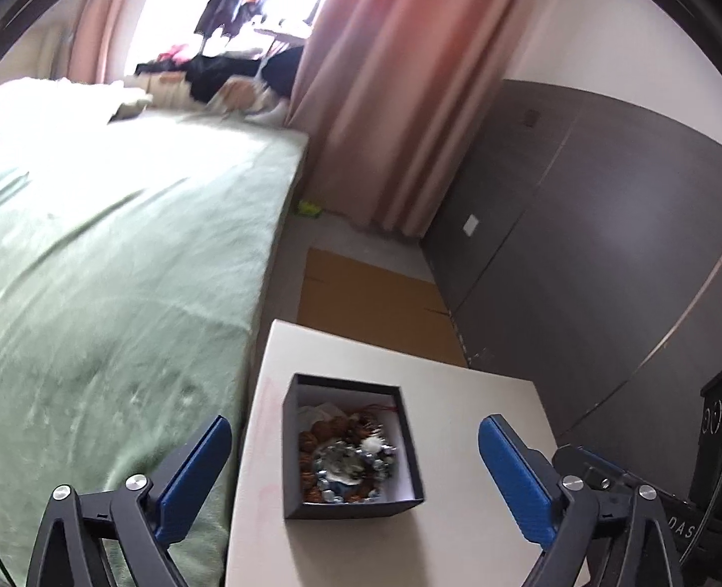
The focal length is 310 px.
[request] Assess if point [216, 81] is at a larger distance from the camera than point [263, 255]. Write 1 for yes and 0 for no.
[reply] 1
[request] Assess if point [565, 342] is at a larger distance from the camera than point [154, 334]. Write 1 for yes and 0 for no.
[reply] 1
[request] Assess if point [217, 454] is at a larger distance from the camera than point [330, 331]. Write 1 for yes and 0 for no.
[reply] 0
